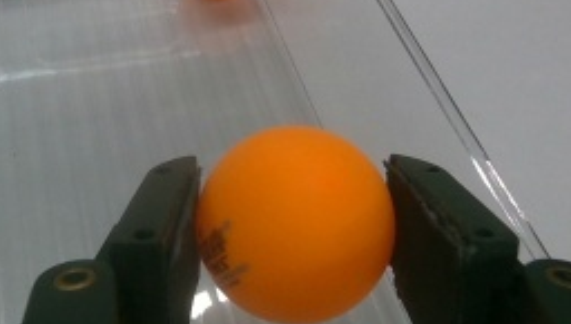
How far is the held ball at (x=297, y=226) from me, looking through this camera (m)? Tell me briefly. Estimated at 0.080 metres.
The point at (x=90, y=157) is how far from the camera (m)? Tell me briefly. It's 0.188 metres away.
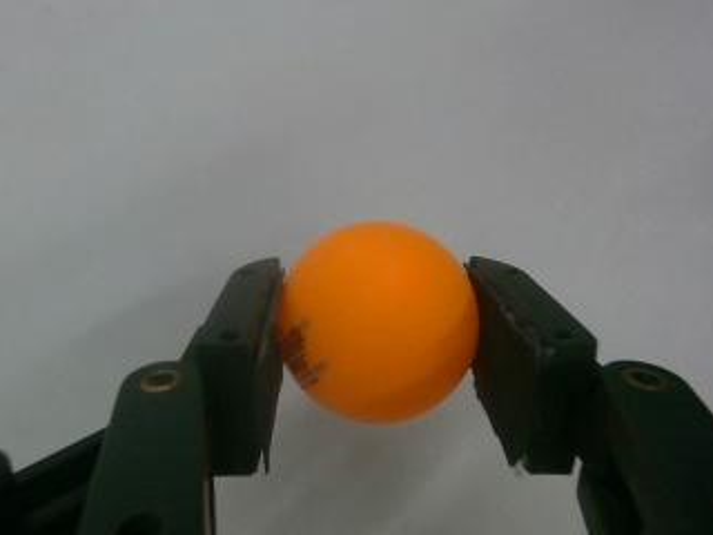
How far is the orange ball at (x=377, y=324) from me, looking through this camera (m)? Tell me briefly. Estimated at 0.071 metres.
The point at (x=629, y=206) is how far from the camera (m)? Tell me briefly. It's 0.214 metres away.
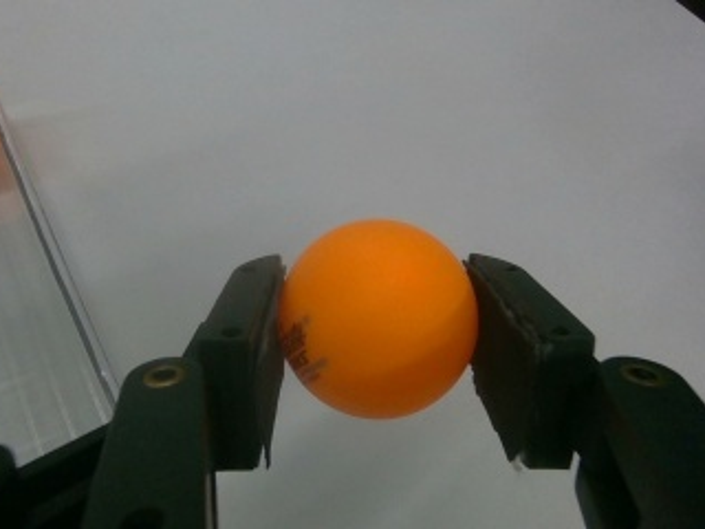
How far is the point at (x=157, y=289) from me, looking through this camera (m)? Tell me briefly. Estimated at 0.194 metres.
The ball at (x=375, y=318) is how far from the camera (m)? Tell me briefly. It's 0.070 metres away.
